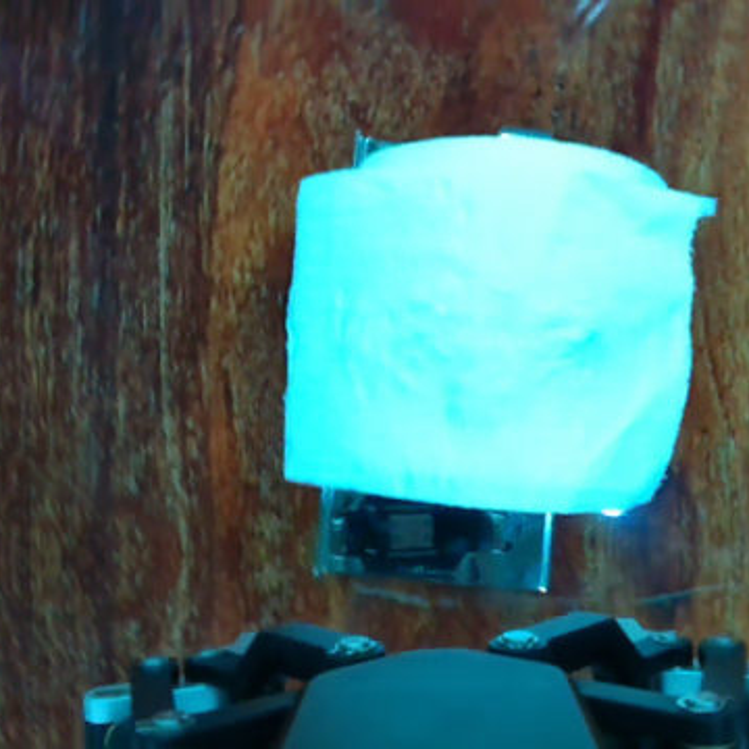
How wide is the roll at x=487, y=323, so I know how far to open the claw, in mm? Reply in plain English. The span of the roll at x=487, y=323 from edge to edge is 140 mm.
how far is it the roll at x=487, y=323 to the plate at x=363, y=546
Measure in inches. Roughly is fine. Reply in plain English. The roll at x=487, y=323 and the plate at x=363, y=546 sit about 6 in from each other.
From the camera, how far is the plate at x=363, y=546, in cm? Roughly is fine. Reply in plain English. The plate at x=363, y=546 has a depth from the camera of 39 cm.
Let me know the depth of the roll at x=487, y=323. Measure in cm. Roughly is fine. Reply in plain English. Relative to the camera, the roll at x=487, y=323 sits at a depth of 29 cm.
